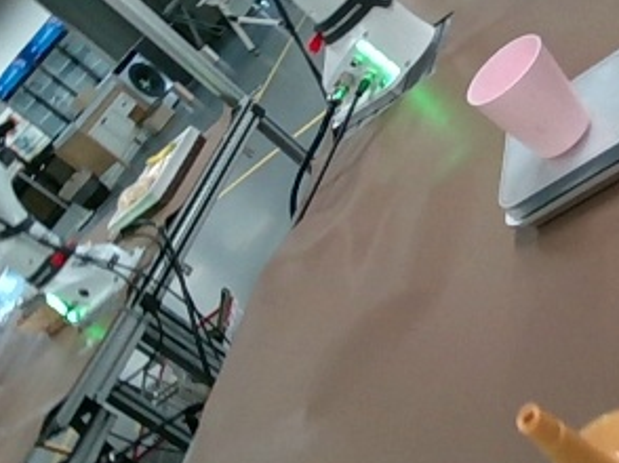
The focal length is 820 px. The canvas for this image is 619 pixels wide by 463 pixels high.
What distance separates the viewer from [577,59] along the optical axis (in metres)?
0.83

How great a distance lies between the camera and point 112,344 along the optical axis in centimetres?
167.6

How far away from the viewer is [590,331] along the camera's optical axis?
1.782 feet

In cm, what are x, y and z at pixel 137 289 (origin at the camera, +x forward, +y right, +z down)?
(176.8, -34.1, 11.6)

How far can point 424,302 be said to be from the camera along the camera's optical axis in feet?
2.48

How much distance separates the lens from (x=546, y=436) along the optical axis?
235 millimetres

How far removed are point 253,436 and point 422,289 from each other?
23.3cm

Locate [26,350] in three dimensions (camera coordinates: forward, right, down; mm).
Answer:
(2213, -693, 295)

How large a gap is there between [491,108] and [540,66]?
5.0 centimetres

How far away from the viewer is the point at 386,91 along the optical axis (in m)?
1.25

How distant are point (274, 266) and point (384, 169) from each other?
20.6cm

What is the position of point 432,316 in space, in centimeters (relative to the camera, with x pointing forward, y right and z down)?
(72.7, 11.1, 7.6)

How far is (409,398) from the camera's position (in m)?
0.67

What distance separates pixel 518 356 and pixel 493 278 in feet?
0.36

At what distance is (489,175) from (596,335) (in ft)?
1.02

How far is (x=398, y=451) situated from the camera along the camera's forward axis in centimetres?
63.7

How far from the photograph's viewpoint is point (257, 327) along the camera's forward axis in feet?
3.42

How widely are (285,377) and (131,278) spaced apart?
0.97m
